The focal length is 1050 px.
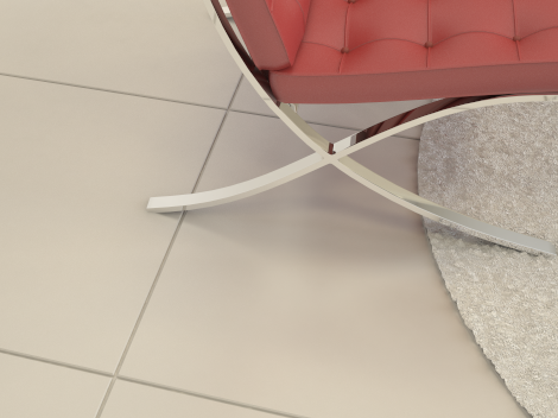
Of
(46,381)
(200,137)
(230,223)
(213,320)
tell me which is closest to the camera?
(46,381)

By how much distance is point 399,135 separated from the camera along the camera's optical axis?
2.09 metres

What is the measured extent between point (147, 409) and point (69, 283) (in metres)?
0.29

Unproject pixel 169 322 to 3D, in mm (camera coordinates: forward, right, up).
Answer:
(1701, -176, -180)

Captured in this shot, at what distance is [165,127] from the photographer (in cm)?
208

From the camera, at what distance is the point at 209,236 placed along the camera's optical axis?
1.85 m

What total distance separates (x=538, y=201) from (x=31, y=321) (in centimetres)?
91

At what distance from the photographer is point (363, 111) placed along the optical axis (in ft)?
7.01

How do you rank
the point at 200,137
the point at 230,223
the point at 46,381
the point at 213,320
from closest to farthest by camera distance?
1. the point at 46,381
2. the point at 213,320
3. the point at 230,223
4. the point at 200,137

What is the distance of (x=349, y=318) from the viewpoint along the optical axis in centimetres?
172

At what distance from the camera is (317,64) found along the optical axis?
168 cm

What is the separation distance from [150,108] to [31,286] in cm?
52

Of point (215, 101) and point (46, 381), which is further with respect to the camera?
point (215, 101)

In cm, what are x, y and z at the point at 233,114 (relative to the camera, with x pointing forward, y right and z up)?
(211, -9, 19)

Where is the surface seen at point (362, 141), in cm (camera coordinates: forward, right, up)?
(172, 13, 11)

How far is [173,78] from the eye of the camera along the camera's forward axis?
220 cm

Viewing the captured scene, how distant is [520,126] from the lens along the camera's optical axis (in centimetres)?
210

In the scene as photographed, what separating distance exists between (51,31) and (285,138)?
64 centimetres

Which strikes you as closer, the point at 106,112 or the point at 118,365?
the point at 118,365

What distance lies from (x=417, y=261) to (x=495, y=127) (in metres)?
0.42

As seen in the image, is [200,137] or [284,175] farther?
[200,137]

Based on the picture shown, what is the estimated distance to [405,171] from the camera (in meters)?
2.00

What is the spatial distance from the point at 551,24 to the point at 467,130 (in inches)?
17.6
